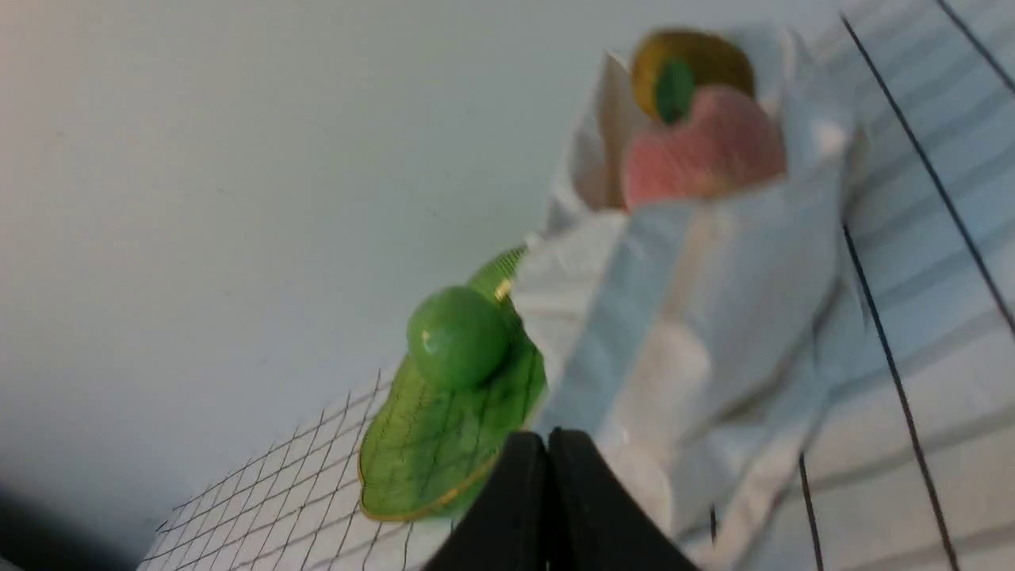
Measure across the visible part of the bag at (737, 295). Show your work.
True size ≈ 17.9 cm
Endpoints: (547, 216), (858, 346)
Size in the image = √((858 - 547)² + (346 - 216)²) = 337 px
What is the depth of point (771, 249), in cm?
30.5
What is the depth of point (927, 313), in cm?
32.5
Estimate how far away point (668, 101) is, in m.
0.376
